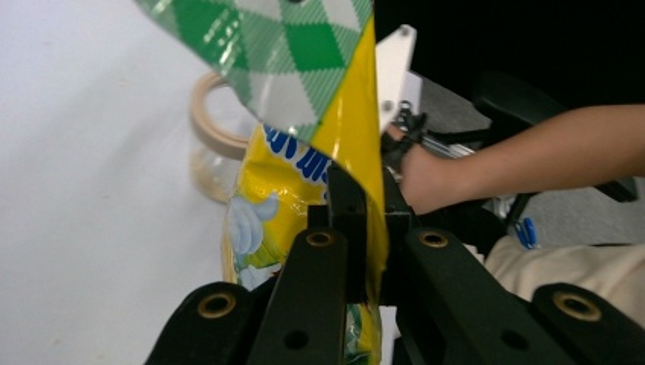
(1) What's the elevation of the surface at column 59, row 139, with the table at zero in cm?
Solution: 0 cm
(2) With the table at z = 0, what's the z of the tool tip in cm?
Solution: 19 cm
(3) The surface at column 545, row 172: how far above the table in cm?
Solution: 11 cm
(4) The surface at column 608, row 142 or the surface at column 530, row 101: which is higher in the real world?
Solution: the surface at column 608, row 142
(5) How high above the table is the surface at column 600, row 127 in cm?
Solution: 15 cm
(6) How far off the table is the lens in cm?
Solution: 28 cm
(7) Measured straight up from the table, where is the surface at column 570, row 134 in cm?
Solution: 13 cm
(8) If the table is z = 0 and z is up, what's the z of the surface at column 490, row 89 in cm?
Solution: 7 cm
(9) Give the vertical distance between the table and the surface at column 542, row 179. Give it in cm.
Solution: 10 cm
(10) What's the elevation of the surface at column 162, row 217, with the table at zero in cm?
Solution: 0 cm
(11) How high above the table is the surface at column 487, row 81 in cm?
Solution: 7 cm
